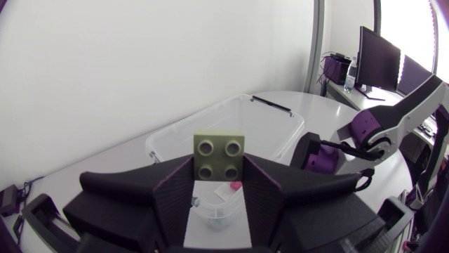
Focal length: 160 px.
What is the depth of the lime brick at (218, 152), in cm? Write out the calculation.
Real span ≈ 3.3 cm
Edge pixels: (217, 180), (219, 130)
Apparent span = √((219 − 217)² + (180 − 130)²) = 50 px
Distance = focal length × real span / apparent span = 160 × 3.3 / 50 = 10.6 cm
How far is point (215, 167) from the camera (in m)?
0.097
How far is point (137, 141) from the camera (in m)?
0.520
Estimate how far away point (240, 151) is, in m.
0.097
